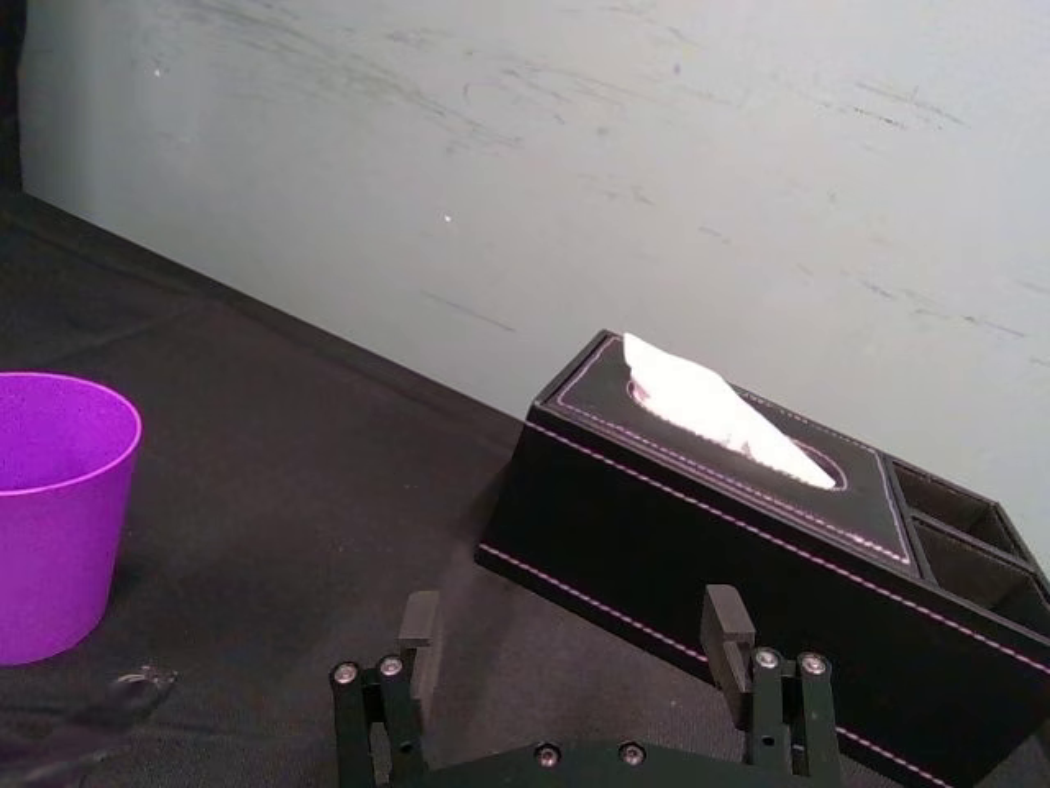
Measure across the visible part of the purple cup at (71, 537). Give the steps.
Physical span ≈ 9.2 cm
Endpoints: (71, 376), (71, 647)
Span in pixels = 647 − 376 = 271 px
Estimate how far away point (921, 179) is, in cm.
53.8
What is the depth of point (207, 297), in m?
0.462
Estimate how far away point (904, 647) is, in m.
0.258
